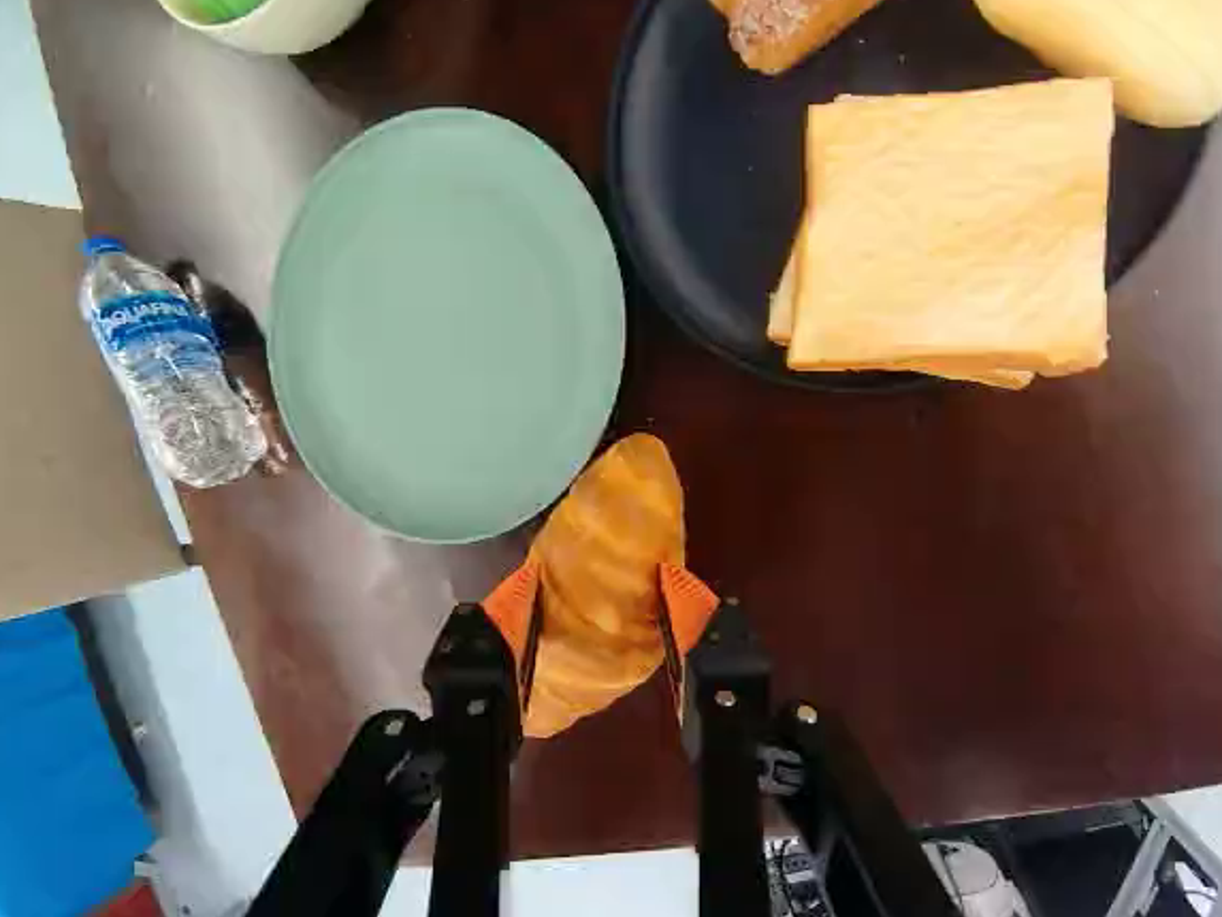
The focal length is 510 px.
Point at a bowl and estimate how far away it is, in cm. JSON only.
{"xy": [297, 5], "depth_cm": 27.4}
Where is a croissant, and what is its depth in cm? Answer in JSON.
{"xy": [611, 555], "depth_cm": 18.1}
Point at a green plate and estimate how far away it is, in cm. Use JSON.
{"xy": [446, 327], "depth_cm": 32.3}
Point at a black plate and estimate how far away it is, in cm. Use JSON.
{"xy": [726, 286], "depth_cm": 26.4}
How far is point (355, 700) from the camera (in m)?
0.392
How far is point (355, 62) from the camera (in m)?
0.323
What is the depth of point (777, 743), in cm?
12.2
